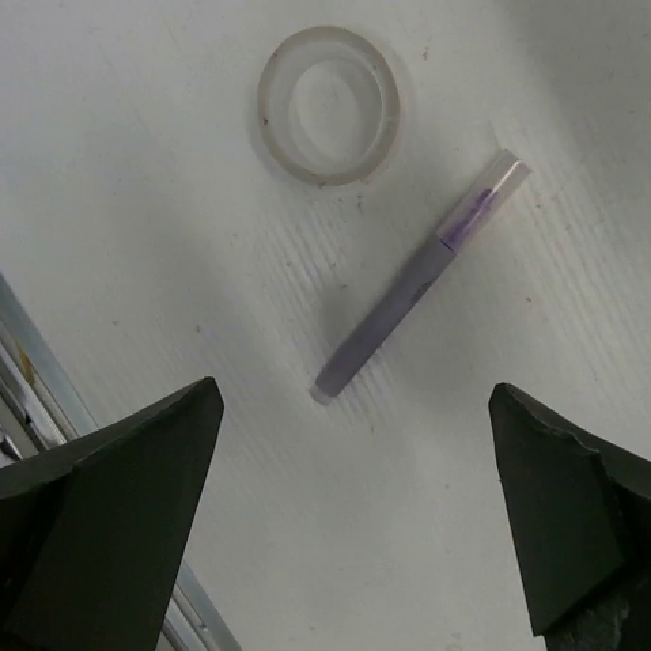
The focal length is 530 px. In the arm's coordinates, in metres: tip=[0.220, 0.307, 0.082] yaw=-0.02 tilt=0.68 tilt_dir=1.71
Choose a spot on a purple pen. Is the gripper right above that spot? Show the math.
Purple pen: at (411, 292)
Spot straight below the gripper: (379, 342)
Gap right in the picture: about 0.012 m
Gap up in the picture: about 0.020 m
Picture right, in the arm's axes = (cos(yaw), sin(yaw)) = (cos(-0.02), sin(-0.02)) = (1.000, -0.020)
Picture up, in the arm's axes = (-sin(yaw), cos(yaw)) = (0.020, 1.000)
Move = gap right * picture right + gap up * picture up = 0.012 * (1.000, -0.020) + 0.020 * (0.020, 1.000) = (0.012, 0.020) m
Target = tip + move = (0.220, 0.307) + (0.012, 0.020) = (0.232, 0.327) m
Length of the move = sqrt(0.012^2 + 0.020^2) = 0.023 m
Lined up (within 0.02 m)? 0.023 >= 0.02, so no
